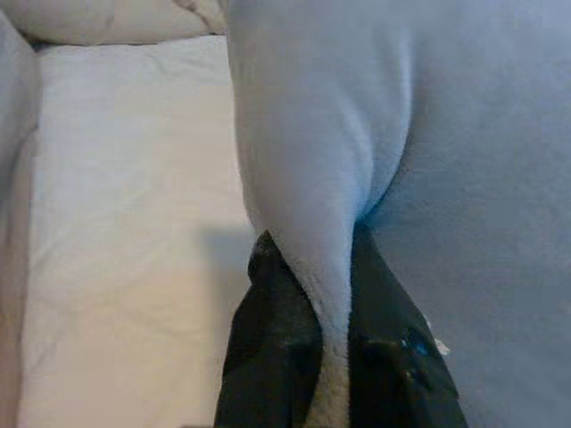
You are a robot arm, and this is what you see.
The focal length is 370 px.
Operator: Check whether the distance from the camera to the spot at pixel <84, 69> exceeds 62 centimetres.
(A) No
(B) Yes
Robot: (B)
Operator: need distance the spot at pixel <473, 195> to the spot at pixel <272, 162>
(A) 12.6 centimetres
(B) 5.8 centimetres
Robot: (B)
Operator: At what distance from the camera does the spot at pixel <272, 162> appear?
(A) 18.1 centimetres
(B) 8.3 centimetres
Robot: (B)
Operator: What's the straight distance from the spot at pixel <459, 110> over to the spot at pixel <137, 56>?
(A) 191.5 centimetres
(B) 51.1 centimetres
(C) 26.4 centimetres
(D) 98.9 centimetres
Robot: (D)
Operator: How far away from the viewer does the spot at pixel <341, 216> sit?
(A) 7.3 centimetres
(B) 4.4 centimetres
Robot: (A)
